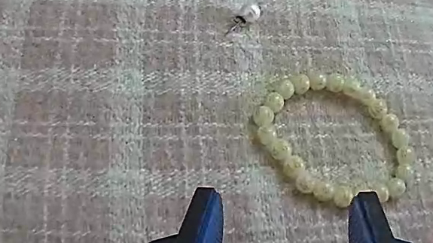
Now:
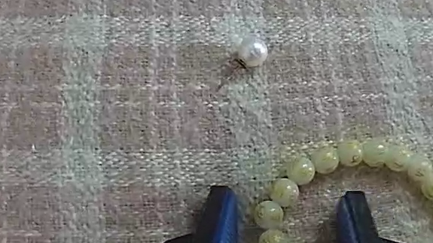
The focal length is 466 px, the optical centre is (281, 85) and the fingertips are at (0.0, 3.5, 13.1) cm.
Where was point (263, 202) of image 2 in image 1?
[259, 106]
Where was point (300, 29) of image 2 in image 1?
[282, 3]
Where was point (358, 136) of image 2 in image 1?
[322, 72]
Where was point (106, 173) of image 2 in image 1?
[146, 86]
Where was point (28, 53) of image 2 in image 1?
[91, 6]
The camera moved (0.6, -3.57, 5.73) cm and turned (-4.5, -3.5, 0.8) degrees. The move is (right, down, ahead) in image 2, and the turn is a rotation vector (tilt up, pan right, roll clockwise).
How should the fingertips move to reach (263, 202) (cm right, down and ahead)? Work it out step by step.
In image 1: (259, 106)
Lens distortion: small
Corrected for the turn = (259, 106) rotated by (4.5, 3.5, -0.8) degrees = (288, 69)
Disparity in y = 69 - 202 = -133 px
Pixels from centre = 69 - 85 = -16 px
Depth = (focal length × move down - pixels from centre × move ahead) / disparity = (466 × (-3.57) - (-16) × 5.73) / (-133) = (-1663.62 - (-91.68)) / (-133) = -1571.94 / (-133) = 11.8 cm
Right of the camera = (x - centre x) × depth / focal length = (263 - 281) × 11.8 / 466 = -0.5 cm
Down from the camera = (y - centre y) × depth / focal length = (202 - 85) × 11.8 / 466 = 3.0 cm
From the fingertips = (right, down, depth) - fingertips = (-0.5, 3.0, 11.8) - (0.0, 3.5, 13.1) = (-0.5, -0.5, -1.3) cm
If I closed now, would that point be between the fingertips? yes
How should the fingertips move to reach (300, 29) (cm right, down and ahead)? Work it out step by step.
In image 1: (282, 3)
Lens distortion: small
Corrected for the turn = (282, 3) rotated by (4.5, 3.5, -0.8) degrees = (309, -36)
Disparity in y = -36 - 29 = -65 px
Pixels from centre = -36 - 85 = -121 px
Depth = (focal length × move down - pixels from centre × move ahead) / disparity = (466 × (-3.57) - (-121) × 5.73) / (-65) = (-1663.62 - (-693.33)) / (-65) = -970.29 / (-65) = 14.9 cm
Right of the camera = (x - centre x) × depth / focal length = (300 - 281) × 14.9 / 466 = 0.6 cm
Down from the camera = (y - centre y) × depth / focal length = (29 - 85) × 14.9 / 466 = -1.8 cm
From the fingertips = (right, down, depth) - fingertips = (0.6, -1.8, 14.9) - (0.0, 3.5, 13.1) = (0.6, -5.3, 1.8) cm
If I closed now, would that point be between the fingertips? no
